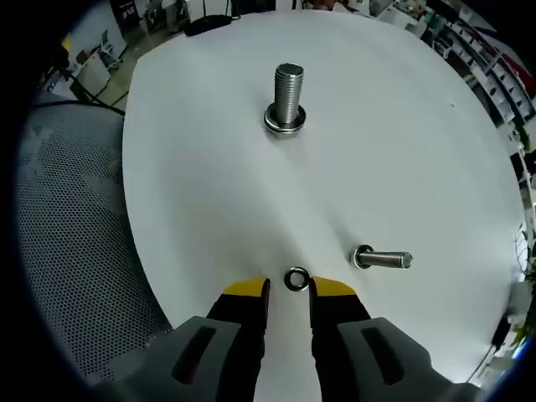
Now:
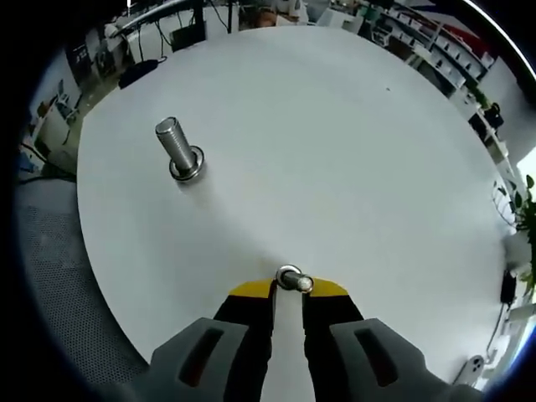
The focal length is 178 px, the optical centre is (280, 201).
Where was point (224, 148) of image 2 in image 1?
[317, 115]
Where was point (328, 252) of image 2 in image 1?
[395, 237]
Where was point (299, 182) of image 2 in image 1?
[382, 168]
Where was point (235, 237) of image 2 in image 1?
[322, 203]
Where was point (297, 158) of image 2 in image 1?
[382, 145]
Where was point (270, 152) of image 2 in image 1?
[360, 132]
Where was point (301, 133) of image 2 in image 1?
[384, 124]
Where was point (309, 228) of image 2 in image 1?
[385, 211]
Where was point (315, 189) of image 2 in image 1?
[393, 178]
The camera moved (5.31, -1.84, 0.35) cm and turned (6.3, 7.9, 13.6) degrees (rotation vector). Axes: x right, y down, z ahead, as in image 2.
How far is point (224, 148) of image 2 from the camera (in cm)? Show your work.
In image 1: (317, 115)
Lens distortion: too large to triangulate
Depth by eye ≈ 17.3 cm
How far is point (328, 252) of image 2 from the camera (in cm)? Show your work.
In image 1: (395, 237)
Lens distortion: too large to triangulate
Depth by eye ≈ 14.5 cm
